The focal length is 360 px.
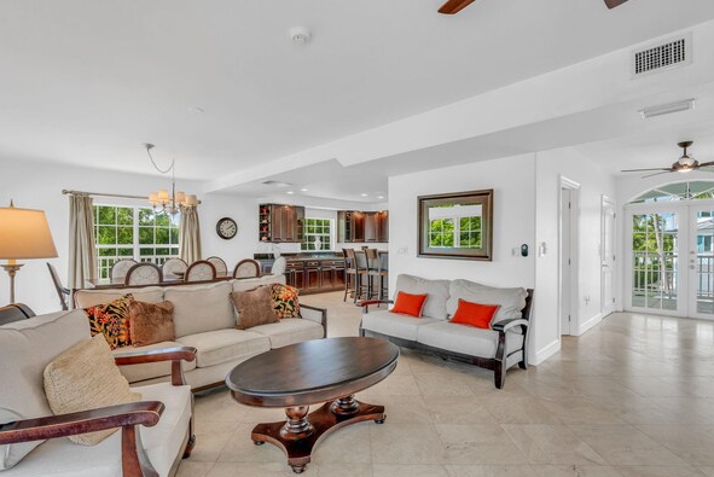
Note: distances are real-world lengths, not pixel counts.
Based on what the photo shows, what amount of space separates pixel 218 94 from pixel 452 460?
338 centimetres

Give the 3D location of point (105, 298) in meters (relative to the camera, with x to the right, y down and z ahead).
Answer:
(-2.15, 0.52, 2.99)

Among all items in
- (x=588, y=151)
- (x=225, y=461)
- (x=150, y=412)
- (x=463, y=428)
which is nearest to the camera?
(x=150, y=412)

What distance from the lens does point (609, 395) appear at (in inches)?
124

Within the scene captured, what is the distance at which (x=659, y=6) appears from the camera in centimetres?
202

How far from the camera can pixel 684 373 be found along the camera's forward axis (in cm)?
367

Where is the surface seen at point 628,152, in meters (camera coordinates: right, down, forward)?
(3.75, -1.18, 5.02)

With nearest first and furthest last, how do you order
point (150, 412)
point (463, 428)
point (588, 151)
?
point (150, 412) → point (463, 428) → point (588, 151)

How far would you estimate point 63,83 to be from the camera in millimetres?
2915

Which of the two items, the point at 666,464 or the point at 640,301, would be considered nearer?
the point at 666,464

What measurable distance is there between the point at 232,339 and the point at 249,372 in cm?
95

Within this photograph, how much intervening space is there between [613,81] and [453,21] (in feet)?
4.06

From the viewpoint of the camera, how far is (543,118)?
2.81m

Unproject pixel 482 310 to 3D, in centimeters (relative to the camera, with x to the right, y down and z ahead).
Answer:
(132, 76, 375)

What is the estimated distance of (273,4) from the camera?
78.2 inches

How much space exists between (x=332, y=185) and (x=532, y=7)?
562 cm

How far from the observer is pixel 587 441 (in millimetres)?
2419

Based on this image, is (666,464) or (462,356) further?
(462,356)

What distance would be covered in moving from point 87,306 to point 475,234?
3.99 metres

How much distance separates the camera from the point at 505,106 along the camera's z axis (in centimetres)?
303

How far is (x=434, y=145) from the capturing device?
359cm

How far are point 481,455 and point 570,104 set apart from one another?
99.7 inches
